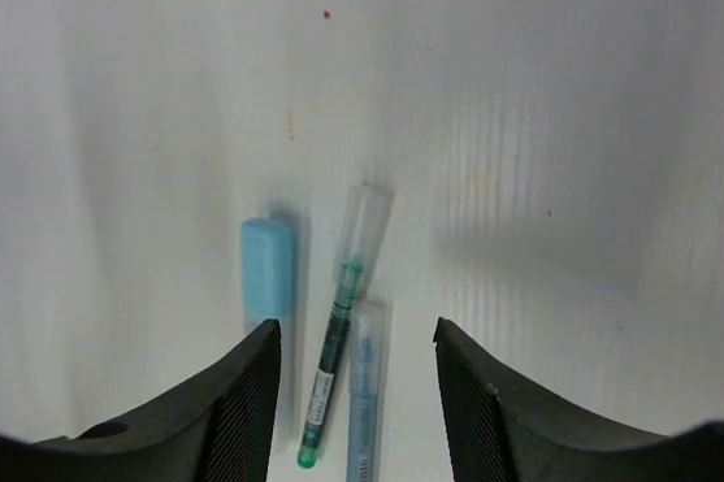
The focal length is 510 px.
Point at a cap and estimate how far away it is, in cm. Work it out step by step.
Position in the image: (267, 239)
Edges: (242, 268), (294, 268)
Size in the image = 294 - 242 = 52 px
Actual size ≈ 2.3 cm
Distance from the camera = focal length · actual size / size in the image = 510 · 2.3 / 52 = 22.6 cm
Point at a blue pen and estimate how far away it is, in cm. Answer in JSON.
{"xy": [364, 369], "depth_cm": 21.4}
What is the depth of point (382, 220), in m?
0.199
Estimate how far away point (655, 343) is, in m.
0.159
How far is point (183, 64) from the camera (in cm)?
23.6
